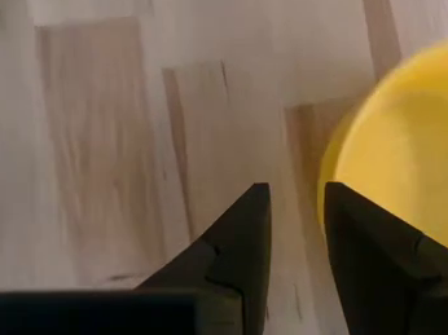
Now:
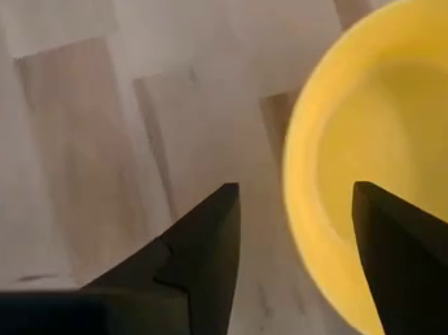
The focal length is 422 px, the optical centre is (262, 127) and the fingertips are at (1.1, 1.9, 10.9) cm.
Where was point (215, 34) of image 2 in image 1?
[251, 36]
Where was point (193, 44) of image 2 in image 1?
[227, 43]
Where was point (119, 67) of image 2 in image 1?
[149, 54]
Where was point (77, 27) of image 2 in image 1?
[108, 4]
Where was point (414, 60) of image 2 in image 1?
[432, 92]
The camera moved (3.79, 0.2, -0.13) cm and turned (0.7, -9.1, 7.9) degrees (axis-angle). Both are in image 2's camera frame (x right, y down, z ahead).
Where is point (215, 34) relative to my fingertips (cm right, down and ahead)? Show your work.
Match in image 1: (251, 36)
Lens distortion: small
Without the rotation = (251, 36) rotated by (-0.7, 9.1, -7.9) degrees = (306, 39)
Shift in x = 306 − 215 = 91 px
Pixels from centre = 306 − 262 = 44 px
Depth = (focal length × move right − pixels from centre × move ahead) ÷ shift = (422 × 3.79 − 44 × (-0.13)) ÷ 91 = (1599.38 − (-5.72)) ÷ 91 = 1605.1 ÷ 91 = 17.6 cm
Right of the camera = (x − centre x) × depth ÷ focal length = (215 − 262) × 17.6 ÷ 422 = -2.0 cm
Down from the camera = (y − centre y) × depth ÷ focal length = (34 − 127) × 17.6 ÷ 422 = -3.9 cm
Offset = (right, down, depth) − fingertips = (-2.0, -3.9, 17.6) − (1.1, 1.9, 10.9) = (-3.1, -5.8, 6.7) cm
Would closing now pinch that exact spot? no
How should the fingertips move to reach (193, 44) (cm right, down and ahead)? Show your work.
Match in image 1: (227, 43)
Lens distortion: small
Without the rotation = (227, 43) rotated by (-0.7, 9.1, -7.9) degrees = (283, 50)
Shift in x = 283 − 193 = 90 px
Pixels from centre = 283 − 262 = 21 px
Depth = (focal length × move right − pixels from centre × move ahead) ÷ shift = (422 × 3.79 − 21 × (-0.13)) ÷ 90 = (1599.38 − (-2.73)) ÷ 90 = 1602.11 ÷ 90 = 17.8 cm
Right of the camera = (x − centre x) × depth ÷ focal length = (193 − 262) × 17.8 ÷ 422 = -2.9 cm
Down from the camera = (y − centre y) × depth ÷ focal length = (44 − 127) × 17.8 ÷ 422 = -3.5 cm
Offset = (right, down, depth) − fingertips = (-2.9, -3.5, 17.8) − (1.1, 1.9, 10.9) = (-4.0, -5.4, 6.9) cm
Would closing now pinch that exact spot? no
